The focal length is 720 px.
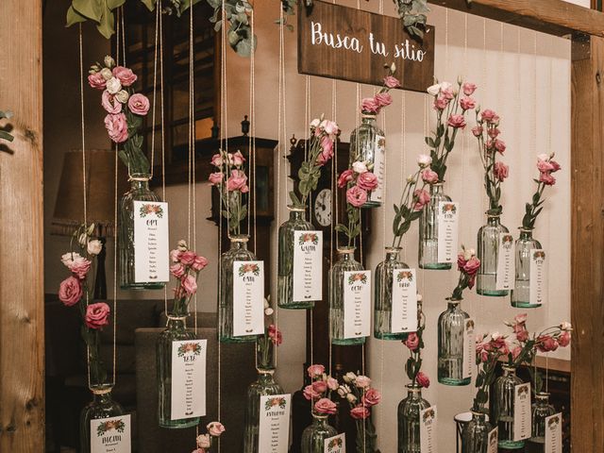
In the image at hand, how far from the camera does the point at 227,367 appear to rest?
2830 mm

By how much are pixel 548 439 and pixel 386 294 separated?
0.81 meters

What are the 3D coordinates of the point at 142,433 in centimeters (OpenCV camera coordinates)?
(-63, 82, 286)

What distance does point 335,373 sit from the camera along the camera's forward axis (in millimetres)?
3867

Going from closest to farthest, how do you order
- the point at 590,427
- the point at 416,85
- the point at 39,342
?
the point at 39,342 < the point at 416,85 < the point at 590,427

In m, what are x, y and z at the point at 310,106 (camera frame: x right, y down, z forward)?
(0.05, -0.71, 4.27)

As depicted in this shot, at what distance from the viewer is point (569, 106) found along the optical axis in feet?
9.04

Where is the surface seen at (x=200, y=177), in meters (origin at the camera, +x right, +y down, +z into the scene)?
(-0.68, -0.33, 4.84)

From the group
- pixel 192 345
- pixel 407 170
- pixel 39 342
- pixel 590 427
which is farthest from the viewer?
pixel 407 170

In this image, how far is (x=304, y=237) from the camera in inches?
66.3

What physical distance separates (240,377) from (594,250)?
1.40 meters

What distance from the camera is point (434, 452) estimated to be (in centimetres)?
204

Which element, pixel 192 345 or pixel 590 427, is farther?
pixel 590 427

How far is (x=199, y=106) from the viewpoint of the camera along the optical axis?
5035 mm

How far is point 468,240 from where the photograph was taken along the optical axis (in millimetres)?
3199

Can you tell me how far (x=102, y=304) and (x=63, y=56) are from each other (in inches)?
228

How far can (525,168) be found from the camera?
2.99 metres

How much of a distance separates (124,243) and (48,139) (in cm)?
577

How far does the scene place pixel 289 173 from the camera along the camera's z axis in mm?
4312

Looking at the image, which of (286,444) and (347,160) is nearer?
(286,444)

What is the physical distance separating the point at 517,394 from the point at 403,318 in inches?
22.9

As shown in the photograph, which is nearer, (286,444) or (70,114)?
(286,444)

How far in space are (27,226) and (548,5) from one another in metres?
1.63
